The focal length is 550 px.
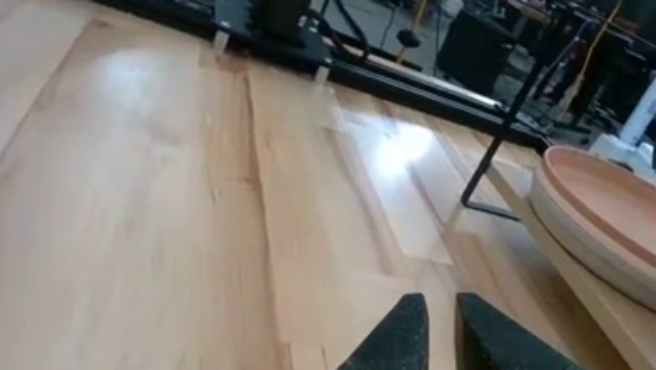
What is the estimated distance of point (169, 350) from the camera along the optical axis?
0.747 ft

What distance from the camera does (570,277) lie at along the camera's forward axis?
33.3 centimetres

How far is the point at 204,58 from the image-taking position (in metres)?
0.518

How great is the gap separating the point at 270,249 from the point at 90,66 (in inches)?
8.35

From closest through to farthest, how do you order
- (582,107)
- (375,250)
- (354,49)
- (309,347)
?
1. (309,347)
2. (375,250)
3. (354,49)
4. (582,107)

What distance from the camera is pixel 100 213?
28.6 centimetres

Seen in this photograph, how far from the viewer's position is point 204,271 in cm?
27.7

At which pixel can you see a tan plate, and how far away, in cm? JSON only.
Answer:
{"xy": [651, 223], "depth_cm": 41.8}

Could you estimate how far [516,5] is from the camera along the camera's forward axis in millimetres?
3954

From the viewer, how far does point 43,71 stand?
39.0 centimetres

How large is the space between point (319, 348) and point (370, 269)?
0.083 m

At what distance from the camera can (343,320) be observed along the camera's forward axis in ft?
0.922

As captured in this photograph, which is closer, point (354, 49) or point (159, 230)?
point (159, 230)

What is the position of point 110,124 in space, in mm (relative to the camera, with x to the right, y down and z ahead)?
(-134, -37, 363)

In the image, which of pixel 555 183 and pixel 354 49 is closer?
pixel 555 183

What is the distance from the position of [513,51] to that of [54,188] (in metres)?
3.955

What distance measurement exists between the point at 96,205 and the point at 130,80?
16.2 centimetres

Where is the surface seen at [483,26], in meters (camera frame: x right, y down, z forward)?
(1.096, -1.109, 3.799)
